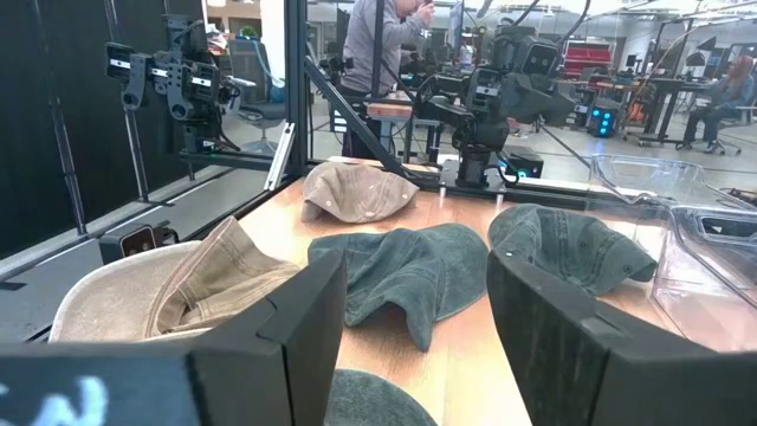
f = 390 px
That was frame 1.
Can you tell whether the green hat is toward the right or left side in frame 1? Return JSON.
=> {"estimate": "right"}
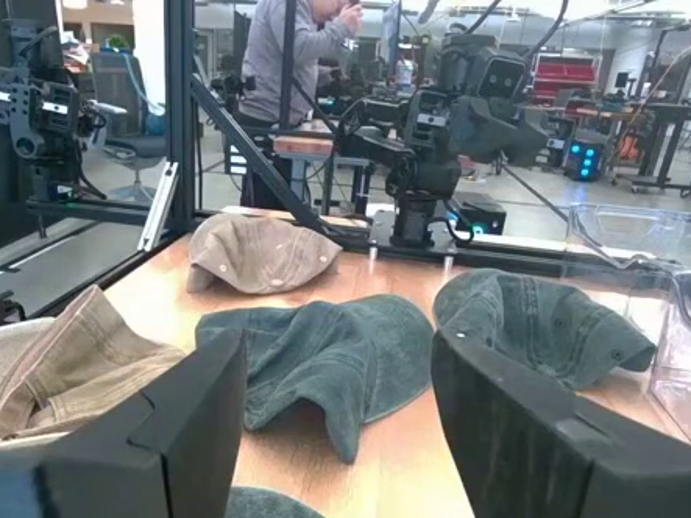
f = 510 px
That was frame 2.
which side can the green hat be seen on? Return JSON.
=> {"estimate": "right"}
